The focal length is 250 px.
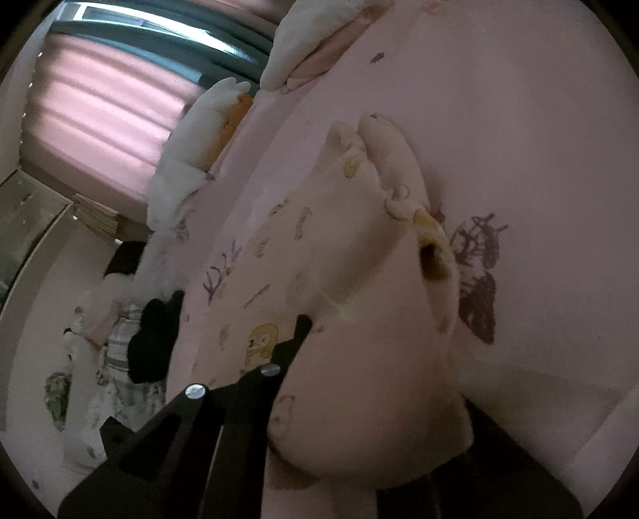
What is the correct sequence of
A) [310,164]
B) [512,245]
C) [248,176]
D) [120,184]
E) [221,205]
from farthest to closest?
[120,184], [221,205], [248,176], [310,164], [512,245]

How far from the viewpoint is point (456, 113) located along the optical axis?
99 millimetres

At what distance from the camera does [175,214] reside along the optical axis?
2.031 feet

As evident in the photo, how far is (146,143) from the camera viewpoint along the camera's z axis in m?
1.040

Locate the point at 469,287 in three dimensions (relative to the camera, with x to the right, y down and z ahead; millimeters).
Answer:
(50, 10, 72)

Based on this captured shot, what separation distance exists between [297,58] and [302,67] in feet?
0.066

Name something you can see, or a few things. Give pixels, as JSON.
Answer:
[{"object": "sheet", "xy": [519, 119]}, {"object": "pink curtain", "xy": [100, 104]}]

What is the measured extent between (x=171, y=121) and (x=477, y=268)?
4.868ft

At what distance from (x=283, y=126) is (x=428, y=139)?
11.98 inches

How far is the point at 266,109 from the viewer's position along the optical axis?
41.2 centimetres

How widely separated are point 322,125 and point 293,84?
0.642ft

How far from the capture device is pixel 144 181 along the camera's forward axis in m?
1.191

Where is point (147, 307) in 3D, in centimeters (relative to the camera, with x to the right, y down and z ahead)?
(-53.9, 15.1, 61.0)

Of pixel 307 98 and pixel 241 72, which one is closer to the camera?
pixel 307 98

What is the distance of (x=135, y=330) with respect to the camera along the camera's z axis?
71.6 cm

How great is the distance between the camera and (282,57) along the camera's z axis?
12.35 inches

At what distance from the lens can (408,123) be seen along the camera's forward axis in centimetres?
12.9

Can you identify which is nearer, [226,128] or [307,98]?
[307,98]
